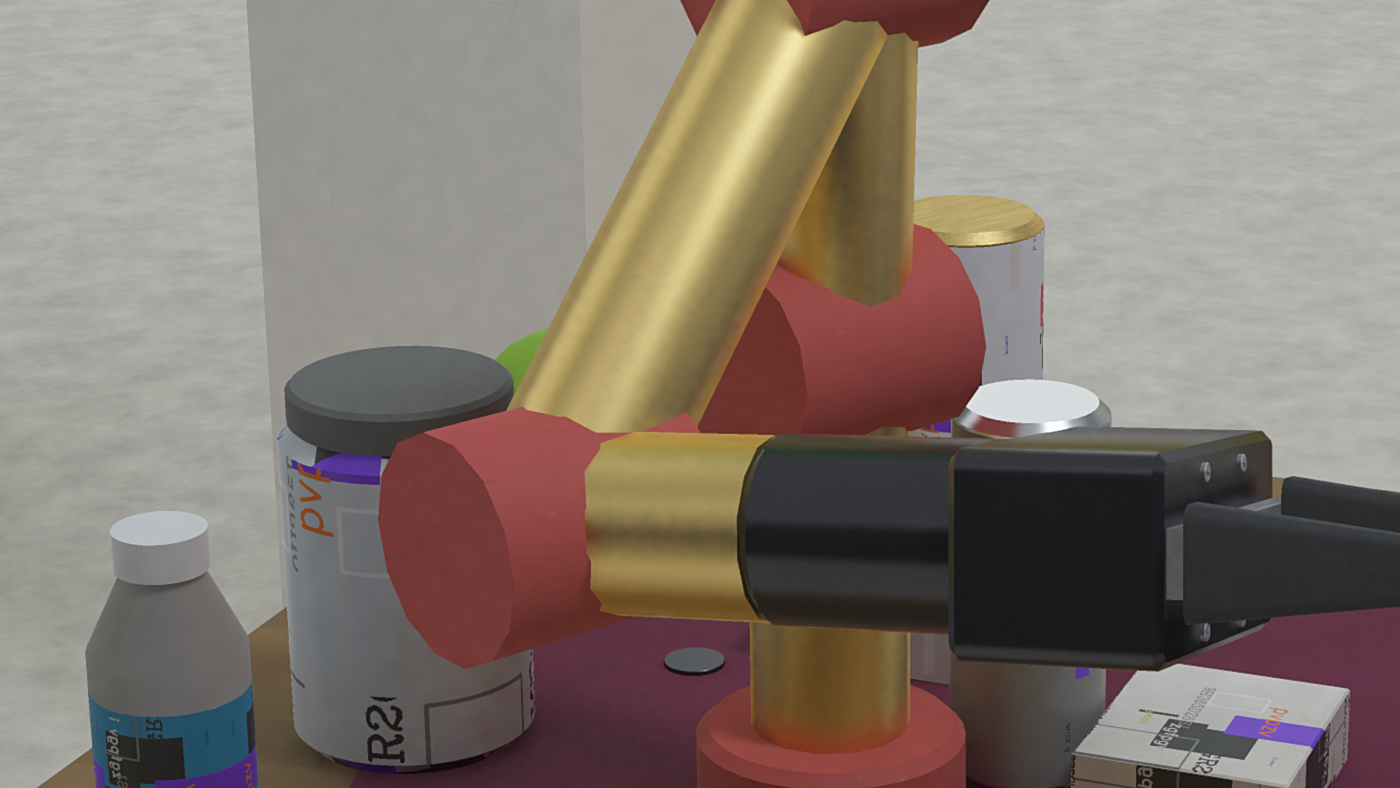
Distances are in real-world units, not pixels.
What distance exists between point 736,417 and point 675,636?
0.775 ft

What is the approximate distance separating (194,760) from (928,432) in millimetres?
441

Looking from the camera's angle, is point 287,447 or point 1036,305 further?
point 1036,305

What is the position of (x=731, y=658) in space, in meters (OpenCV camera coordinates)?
(0.012, 0.099, 1.297)

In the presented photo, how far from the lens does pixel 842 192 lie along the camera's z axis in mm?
1069

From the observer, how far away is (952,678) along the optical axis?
118.4 cm

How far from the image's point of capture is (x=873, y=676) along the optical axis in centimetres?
112.6

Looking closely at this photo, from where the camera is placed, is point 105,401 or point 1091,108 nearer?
point 105,401

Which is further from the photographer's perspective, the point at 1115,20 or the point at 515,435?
the point at 1115,20

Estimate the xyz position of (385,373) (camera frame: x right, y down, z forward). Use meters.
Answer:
(-0.109, -0.007, 1.203)

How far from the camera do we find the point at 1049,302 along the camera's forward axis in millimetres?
4078

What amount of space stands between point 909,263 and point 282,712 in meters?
0.314

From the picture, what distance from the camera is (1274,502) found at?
94.7 centimetres

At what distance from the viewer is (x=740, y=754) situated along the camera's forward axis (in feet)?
3.713

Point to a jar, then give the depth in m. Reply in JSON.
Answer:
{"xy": [345, 585], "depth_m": 1.180}

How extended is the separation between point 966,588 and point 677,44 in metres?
1.637

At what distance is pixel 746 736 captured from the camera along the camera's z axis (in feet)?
3.756

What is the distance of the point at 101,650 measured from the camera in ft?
3.518
